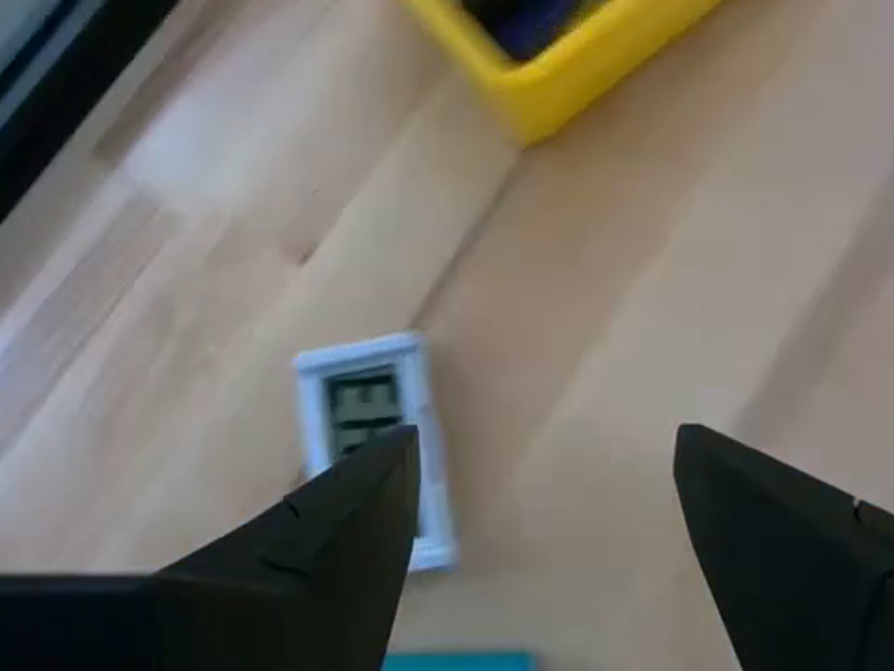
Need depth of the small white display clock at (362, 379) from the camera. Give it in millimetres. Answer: 164
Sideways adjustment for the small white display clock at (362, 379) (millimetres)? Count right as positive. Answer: -47
